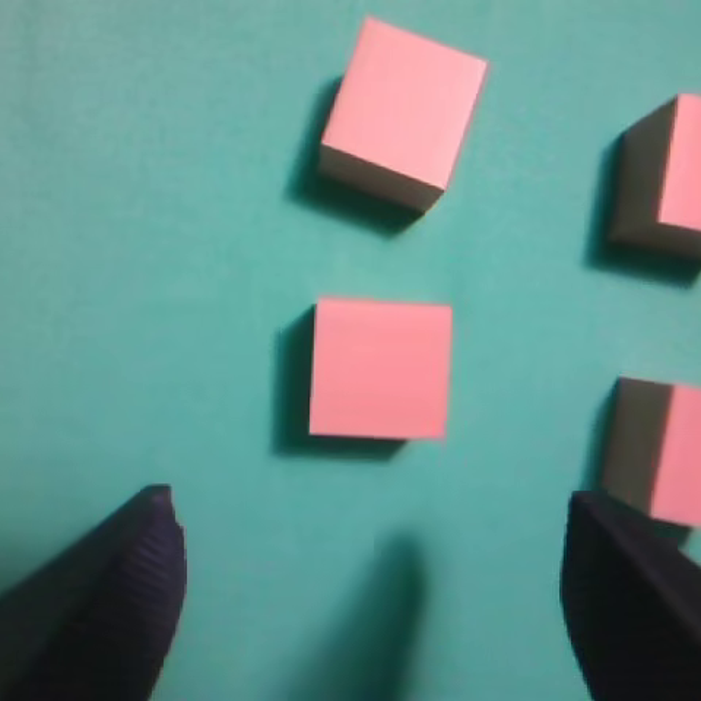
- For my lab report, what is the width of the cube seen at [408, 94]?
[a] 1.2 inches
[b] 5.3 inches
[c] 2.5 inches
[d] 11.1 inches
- a
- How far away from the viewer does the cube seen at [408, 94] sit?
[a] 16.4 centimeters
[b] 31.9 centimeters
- a
